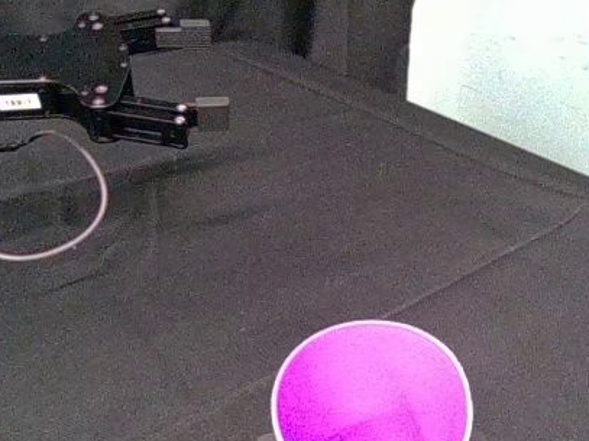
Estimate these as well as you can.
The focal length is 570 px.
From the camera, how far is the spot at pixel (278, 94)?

approximately 63 centimeters

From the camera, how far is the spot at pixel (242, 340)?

approximately 30 centimeters

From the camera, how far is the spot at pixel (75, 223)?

approximately 42 centimeters

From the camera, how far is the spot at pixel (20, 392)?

approximately 28 centimeters

